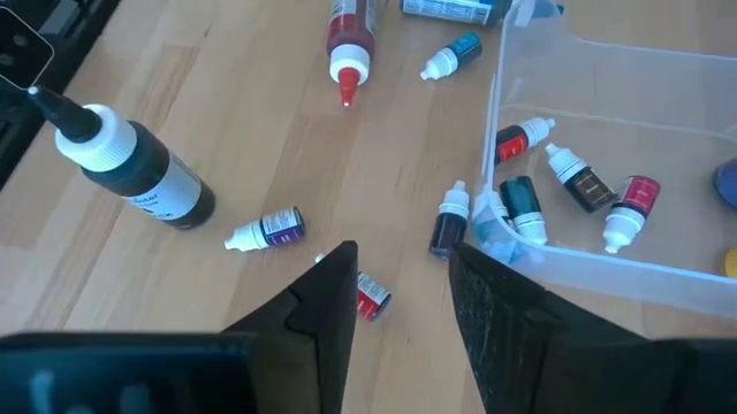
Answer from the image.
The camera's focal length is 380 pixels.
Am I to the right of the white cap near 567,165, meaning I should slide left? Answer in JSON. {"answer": false}
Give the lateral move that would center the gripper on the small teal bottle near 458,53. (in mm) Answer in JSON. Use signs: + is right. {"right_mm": 53}
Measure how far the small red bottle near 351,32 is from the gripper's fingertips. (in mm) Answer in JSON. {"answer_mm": 202}
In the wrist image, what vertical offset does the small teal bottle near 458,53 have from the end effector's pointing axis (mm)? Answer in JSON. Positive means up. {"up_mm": 65}
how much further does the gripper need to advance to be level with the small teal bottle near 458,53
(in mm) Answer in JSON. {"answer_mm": 190}
